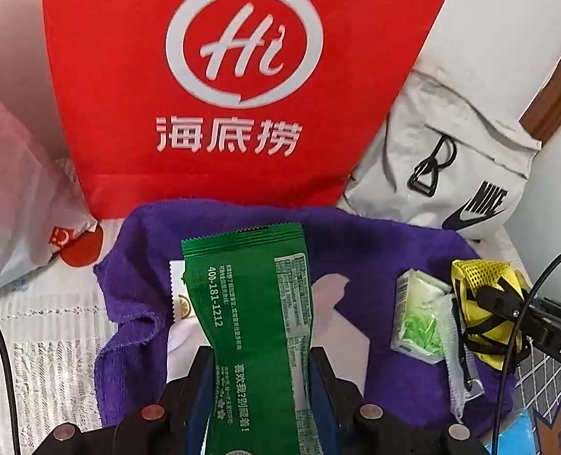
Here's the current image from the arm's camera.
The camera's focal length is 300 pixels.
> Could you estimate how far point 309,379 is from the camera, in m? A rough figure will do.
0.10
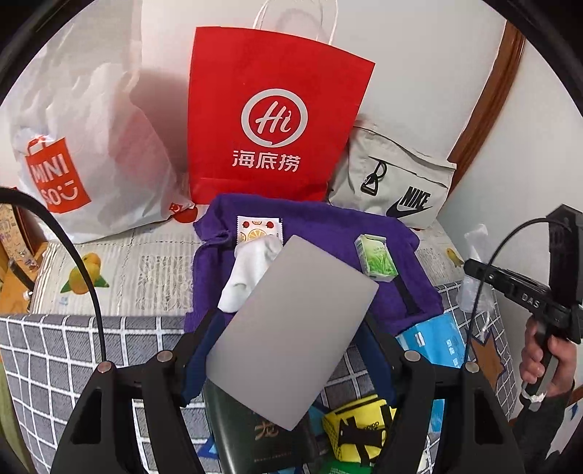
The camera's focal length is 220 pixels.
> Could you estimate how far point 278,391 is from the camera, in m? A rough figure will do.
0.08
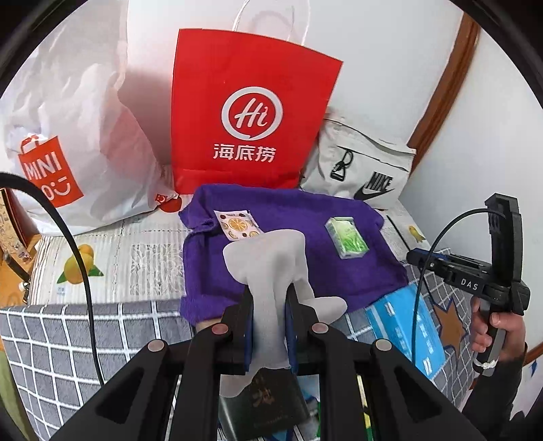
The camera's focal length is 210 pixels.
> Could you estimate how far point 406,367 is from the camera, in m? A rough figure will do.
0.05
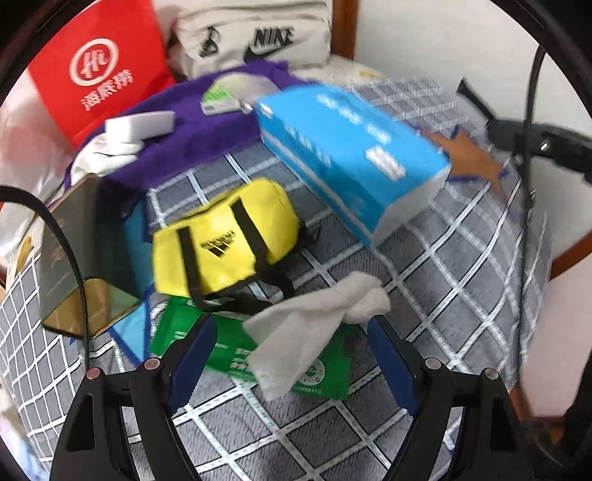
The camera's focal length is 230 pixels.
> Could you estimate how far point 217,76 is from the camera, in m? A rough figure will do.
0.27
